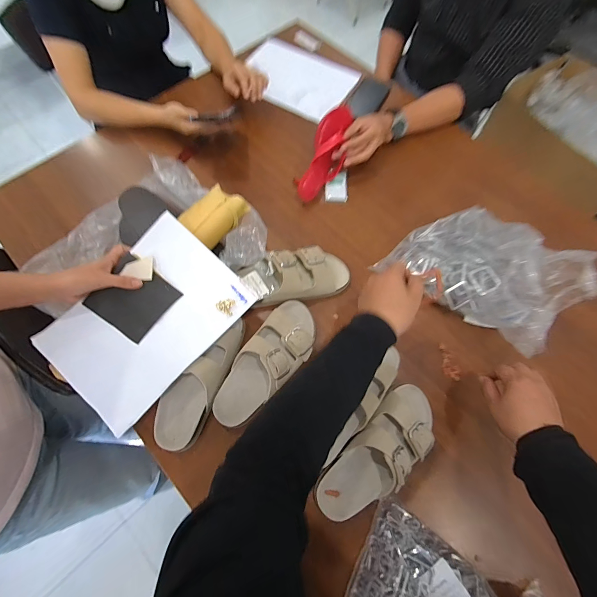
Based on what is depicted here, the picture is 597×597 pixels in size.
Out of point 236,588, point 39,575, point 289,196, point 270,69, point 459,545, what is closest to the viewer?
point 236,588

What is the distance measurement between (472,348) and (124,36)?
108.7cm

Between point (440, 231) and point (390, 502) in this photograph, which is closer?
point (390, 502)

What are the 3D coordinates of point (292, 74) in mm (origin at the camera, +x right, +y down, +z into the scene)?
(-17, -593, 803)

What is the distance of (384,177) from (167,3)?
73.4 cm

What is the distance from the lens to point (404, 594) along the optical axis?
15.80 inches

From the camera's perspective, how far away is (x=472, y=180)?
2.354ft

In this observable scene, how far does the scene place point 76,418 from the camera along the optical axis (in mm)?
681

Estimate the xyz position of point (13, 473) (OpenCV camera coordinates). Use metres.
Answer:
(-0.394, 0.242, 0.419)

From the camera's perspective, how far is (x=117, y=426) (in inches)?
17.53

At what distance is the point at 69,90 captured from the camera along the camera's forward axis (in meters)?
0.709

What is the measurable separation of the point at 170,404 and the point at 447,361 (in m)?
0.493

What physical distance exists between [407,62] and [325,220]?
745 mm

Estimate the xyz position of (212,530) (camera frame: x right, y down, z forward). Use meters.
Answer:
(-0.068, 0.185, 0.242)

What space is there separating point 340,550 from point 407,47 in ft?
4.471

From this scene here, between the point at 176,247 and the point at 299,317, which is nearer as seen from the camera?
the point at 176,247

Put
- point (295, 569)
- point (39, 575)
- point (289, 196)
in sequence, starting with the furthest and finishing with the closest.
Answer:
1. point (39, 575)
2. point (289, 196)
3. point (295, 569)

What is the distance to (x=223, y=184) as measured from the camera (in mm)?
699

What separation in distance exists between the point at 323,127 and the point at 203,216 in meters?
0.353

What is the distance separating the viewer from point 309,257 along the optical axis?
1.905 feet

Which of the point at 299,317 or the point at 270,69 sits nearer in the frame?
the point at 299,317

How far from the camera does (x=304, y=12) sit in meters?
2.067

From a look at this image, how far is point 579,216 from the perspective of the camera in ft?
2.214
